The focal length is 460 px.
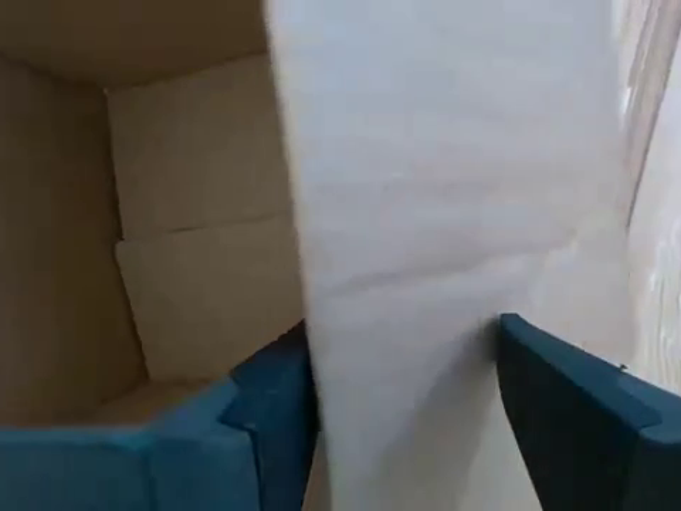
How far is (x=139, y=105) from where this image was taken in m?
0.24

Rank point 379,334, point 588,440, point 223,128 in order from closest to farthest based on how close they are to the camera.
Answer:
point 588,440 → point 379,334 → point 223,128

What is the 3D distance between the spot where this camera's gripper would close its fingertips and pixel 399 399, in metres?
0.02

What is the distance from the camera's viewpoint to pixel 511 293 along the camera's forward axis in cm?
11.1

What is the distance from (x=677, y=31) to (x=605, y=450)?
32.3cm

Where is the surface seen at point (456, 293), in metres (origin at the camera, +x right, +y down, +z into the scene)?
(0.026, 0.008, 0.100)

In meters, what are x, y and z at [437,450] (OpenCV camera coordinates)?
(0.021, 0.043, 0.099)

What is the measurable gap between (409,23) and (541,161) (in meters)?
0.05

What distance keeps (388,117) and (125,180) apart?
204mm

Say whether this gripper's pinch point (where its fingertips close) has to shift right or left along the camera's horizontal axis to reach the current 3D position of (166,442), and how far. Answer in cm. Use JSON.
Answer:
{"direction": "left", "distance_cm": 3.2}

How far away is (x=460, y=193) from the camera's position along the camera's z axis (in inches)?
4.00

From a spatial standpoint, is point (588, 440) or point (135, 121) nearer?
point (588, 440)

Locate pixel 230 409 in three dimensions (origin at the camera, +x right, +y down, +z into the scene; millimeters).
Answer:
(-15, 21, 64)

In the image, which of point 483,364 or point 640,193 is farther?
point 640,193

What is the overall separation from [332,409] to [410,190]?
1.79 inches

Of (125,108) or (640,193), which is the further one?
(640,193)

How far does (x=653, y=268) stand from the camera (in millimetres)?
290

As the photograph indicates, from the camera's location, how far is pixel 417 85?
0.10 m

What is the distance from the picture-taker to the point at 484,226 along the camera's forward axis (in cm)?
10.5

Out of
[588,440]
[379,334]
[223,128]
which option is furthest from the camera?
[223,128]

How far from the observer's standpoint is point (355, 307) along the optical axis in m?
0.09

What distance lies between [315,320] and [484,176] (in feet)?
0.18

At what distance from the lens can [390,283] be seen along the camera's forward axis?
0.298 ft

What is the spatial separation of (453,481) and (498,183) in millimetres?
70

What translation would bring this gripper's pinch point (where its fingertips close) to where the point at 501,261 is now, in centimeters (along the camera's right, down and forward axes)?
(2.1, -1.9, 0.0)

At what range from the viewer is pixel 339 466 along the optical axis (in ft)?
0.28

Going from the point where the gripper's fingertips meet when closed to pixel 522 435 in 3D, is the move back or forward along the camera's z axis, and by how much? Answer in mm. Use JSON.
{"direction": "back", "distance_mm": 21}
